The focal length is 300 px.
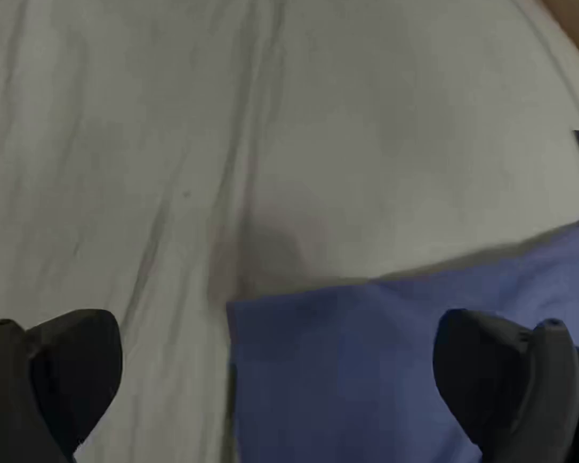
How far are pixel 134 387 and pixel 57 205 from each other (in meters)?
0.108

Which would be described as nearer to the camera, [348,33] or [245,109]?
[245,109]

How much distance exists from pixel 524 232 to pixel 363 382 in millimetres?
178

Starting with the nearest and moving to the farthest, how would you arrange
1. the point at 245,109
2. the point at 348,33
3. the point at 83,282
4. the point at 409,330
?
the point at 83,282, the point at 409,330, the point at 245,109, the point at 348,33

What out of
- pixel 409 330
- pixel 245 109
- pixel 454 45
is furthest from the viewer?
pixel 454 45

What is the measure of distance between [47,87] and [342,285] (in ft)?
0.807

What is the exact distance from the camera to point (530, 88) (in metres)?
0.281

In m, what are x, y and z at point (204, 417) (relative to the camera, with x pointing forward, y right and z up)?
(0.130, -0.039, -0.094)

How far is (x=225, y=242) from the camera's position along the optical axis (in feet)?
0.517

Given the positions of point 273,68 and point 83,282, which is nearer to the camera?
point 83,282

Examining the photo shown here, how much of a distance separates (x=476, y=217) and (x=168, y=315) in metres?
0.209

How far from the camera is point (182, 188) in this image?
161 millimetres

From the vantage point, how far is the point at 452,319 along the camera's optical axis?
83 millimetres

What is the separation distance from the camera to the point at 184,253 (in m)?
0.151

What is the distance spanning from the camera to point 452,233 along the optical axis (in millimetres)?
187

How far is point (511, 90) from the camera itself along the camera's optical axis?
0.865 ft

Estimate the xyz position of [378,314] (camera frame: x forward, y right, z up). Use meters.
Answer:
(0.161, 0.049, -0.047)

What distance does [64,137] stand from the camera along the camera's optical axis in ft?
0.502

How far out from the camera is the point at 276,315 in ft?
0.496

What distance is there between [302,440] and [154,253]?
0.123 metres

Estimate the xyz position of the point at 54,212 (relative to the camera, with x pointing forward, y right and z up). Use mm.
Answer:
(140, -134, 5)

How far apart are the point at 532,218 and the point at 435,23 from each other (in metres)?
0.247

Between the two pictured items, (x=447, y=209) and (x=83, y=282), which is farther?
(x=447, y=209)
